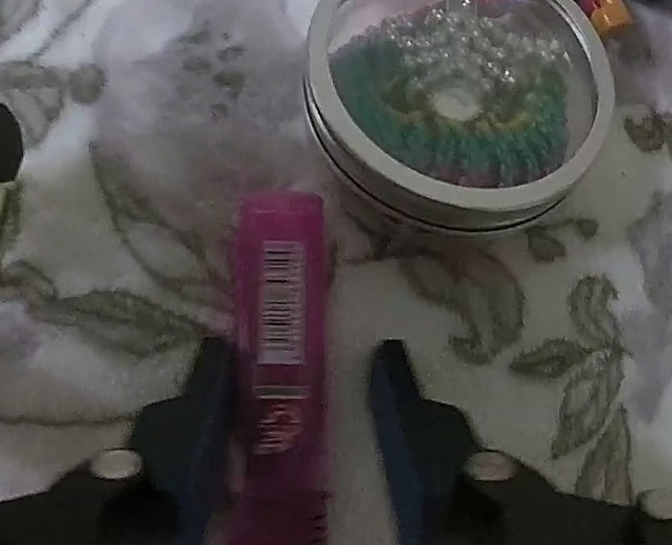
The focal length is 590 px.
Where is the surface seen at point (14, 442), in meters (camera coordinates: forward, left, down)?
(0.122, 0.075, 0.043)

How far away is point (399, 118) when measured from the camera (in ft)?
0.376

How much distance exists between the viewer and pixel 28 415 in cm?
12.3

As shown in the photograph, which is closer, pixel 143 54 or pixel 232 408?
pixel 232 408

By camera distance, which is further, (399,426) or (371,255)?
(371,255)

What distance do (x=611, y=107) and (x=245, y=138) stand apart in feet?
0.286

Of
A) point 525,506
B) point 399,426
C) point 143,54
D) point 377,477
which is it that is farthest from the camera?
point 143,54

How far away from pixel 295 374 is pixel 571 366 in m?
0.066

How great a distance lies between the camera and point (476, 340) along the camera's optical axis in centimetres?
13.4

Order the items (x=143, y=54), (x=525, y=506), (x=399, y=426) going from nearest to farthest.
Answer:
1. (x=525, y=506)
2. (x=399, y=426)
3. (x=143, y=54)

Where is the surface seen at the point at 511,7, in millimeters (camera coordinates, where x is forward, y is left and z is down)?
(124, -42, -61)

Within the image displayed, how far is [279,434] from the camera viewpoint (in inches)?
4.61

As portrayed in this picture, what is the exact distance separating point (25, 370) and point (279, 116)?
89 mm

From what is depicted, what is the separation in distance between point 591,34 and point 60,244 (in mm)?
136

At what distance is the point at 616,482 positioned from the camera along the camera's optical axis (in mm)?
127

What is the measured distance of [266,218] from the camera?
0.126 m

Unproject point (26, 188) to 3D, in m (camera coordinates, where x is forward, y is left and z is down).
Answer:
(0.136, 0.080, -0.020)

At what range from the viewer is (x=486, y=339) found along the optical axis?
0.439ft

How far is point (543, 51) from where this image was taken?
12.0cm

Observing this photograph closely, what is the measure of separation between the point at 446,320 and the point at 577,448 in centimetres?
4.6

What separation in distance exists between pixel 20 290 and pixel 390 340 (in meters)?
0.089

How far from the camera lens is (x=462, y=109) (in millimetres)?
116

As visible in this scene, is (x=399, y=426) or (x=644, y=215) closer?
(x=399, y=426)
